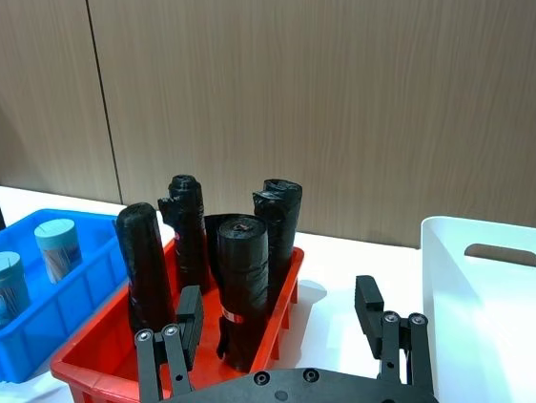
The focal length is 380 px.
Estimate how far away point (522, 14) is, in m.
0.445
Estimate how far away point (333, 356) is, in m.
0.408
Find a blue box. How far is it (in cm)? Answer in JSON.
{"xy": [8, 354], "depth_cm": 35.1}
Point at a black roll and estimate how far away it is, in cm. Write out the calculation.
Position in the image: (150, 300)
Opposite edges: (127, 270), (164, 264)
Span in the image = sqrt((164 - 127)**2 + (270 - 264)**2) = 37 px
True span ~ 3.6 cm
Depth = focal length * true span / span in the image = 380 * 3.6 / 37 = 37.0 cm
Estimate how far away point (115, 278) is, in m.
0.511
